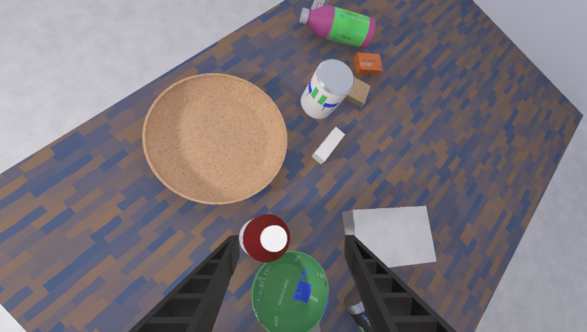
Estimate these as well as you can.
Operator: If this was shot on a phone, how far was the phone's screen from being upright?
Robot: 69 deg.
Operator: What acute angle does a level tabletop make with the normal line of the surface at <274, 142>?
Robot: 59 deg.
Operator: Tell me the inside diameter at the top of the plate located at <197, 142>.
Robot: 0.241 m.
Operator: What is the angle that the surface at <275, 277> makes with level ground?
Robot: 0 deg.
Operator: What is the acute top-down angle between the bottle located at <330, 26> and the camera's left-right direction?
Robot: 4 deg.
